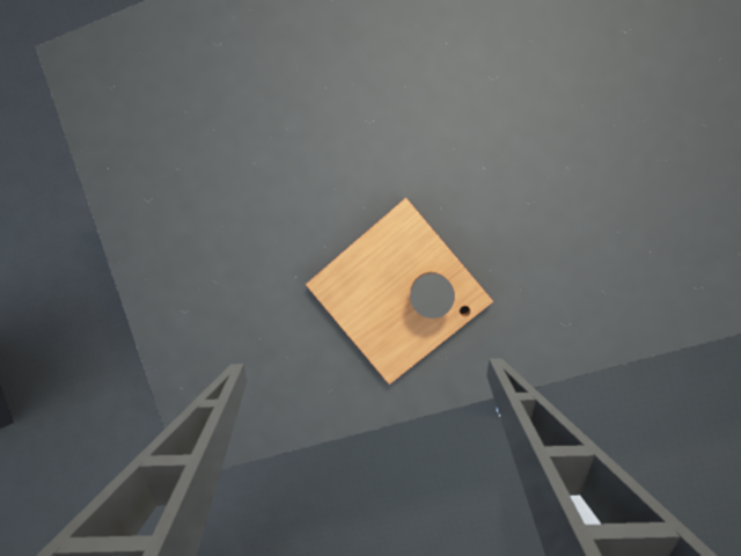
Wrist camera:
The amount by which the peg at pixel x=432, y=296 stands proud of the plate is 4.0 cm.
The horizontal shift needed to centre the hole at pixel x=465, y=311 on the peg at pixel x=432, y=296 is 4.6 cm.
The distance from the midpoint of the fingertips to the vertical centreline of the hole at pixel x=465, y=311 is 8.4 cm.
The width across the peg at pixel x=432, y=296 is 4.9 cm.
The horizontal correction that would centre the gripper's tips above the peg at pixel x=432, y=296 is 3.9 cm.
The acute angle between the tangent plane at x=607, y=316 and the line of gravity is 90 degrees.
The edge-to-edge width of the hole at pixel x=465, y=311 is 1.4 cm.
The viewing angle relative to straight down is 7 degrees.
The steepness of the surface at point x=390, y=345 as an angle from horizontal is 0 degrees.
